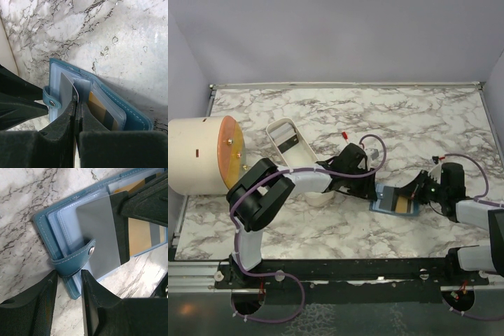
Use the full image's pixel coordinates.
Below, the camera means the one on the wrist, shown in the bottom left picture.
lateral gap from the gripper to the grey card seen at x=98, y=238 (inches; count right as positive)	1.1
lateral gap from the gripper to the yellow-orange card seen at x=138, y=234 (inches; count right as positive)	3.1
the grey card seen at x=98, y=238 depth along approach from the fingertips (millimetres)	27
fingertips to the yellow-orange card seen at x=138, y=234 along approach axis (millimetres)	46
